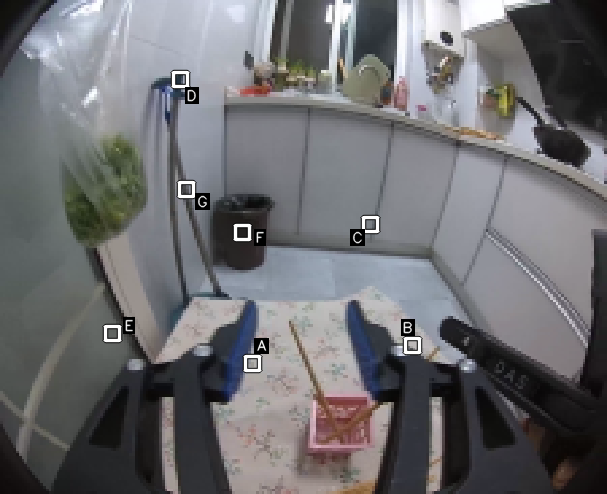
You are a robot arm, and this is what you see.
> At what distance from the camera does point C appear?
47.7 inches
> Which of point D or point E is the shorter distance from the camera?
point E
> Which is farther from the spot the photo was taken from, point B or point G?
point G
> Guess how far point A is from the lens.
14.9 inches
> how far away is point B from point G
26.1 inches
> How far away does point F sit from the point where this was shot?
38.1 inches
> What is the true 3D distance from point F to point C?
26.3 inches
